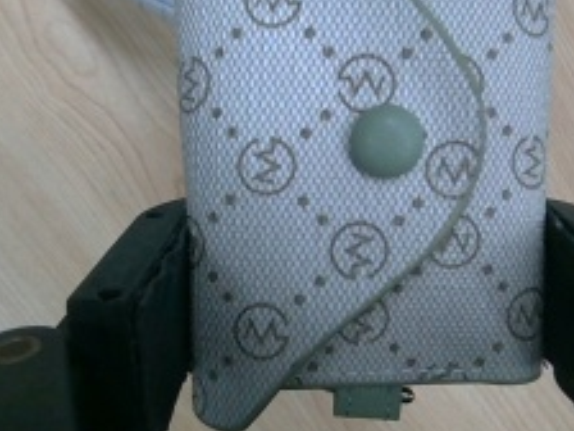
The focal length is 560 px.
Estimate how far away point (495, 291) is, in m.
0.086
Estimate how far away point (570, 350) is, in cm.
8.3
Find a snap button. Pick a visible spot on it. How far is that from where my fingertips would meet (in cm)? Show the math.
Where the fingertips would meet: at (363, 232), depth ≈ 11.2 cm
Snap button: at (367, 134), depth ≈ 8.0 cm
Ahead = object depth − fingertip depth = 8.0 − 11.2 = -3.2 cm
Right of the fingertips ≈ -0.2 cm
Down from the fingertips ≈ -1.6 cm
Straight-line distance = √(ahead² + right² + down²) = √((-3.2)² + (-0.2)² + (-1.6)²) = 3.6 cm
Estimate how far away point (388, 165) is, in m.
0.080
